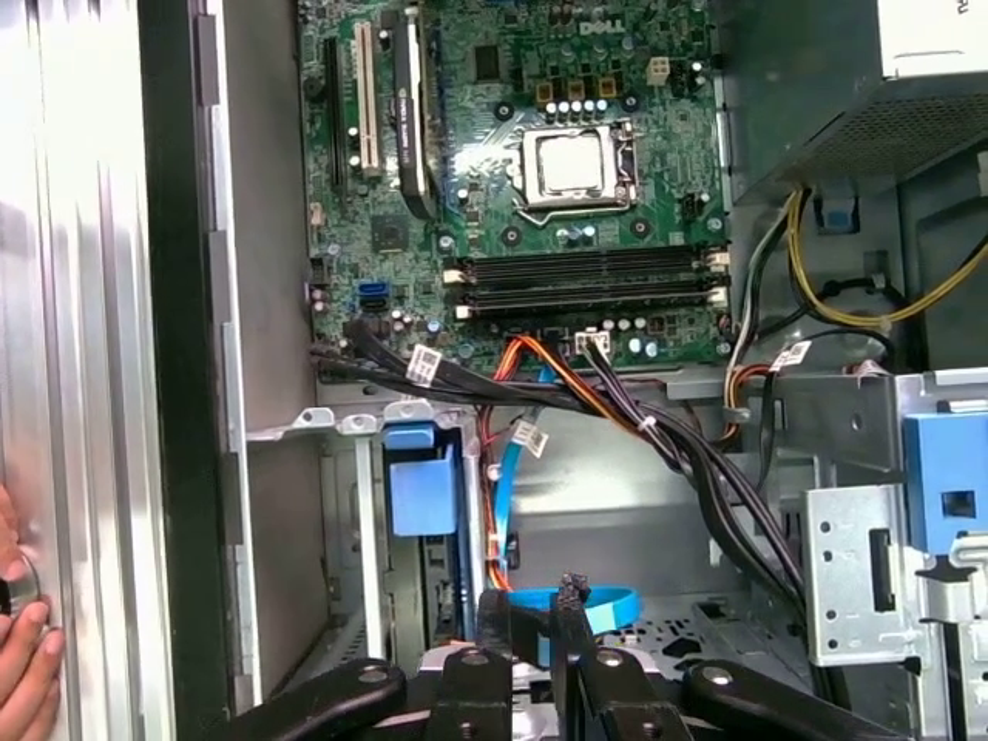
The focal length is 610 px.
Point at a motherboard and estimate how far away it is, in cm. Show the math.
Location: (513, 161)
Endpoints: (307, 187), (719, 179)
Span in pixels = sqrt((719 - 307)^2 + (187 - 179)^2) = 412 px
True span: about 24.2 cm
Distance = focal length * true span / span in pixels = 610 * 24.2 / 412 = 35.8 cm
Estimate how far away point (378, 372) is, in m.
0.30
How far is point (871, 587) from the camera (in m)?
0.21
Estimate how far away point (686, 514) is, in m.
0.37
